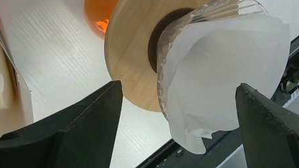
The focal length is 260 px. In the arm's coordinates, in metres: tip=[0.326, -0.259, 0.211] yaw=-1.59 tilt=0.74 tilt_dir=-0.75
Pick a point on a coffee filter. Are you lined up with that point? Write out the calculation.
Coffee filter: at (225, 69)
Where the gripper would land if it went straight down: (141, 62)
Offset right in the image ≈ 0.044 m
Offset up in the image ≈ 0.001 m
Image right, in the arm's axes = (cos(yaw), sin(yaw)) = (cos(-1.59), sin(-1.59)) = (-0.019, -1.000)
Image up, in the arm's axes = (-sin(yaw), cos(yaw)) = (1.000, -0.019)
Move = offset right · image right + offset up · image up = 0.044 · (-0.019, -1.000) + 0.001 · (1.000, -0.019) = (0.000, -0.044) m
Goal = tip + move = (0.326, -0.259) + (0.000, -0.044) = (0.326, -0.303) m
Distance to move = √(0.000² + (-0.044)²) = 0.044 m
Lined up (within 0.02 m)? 0.044 ≥ 0.02, so no
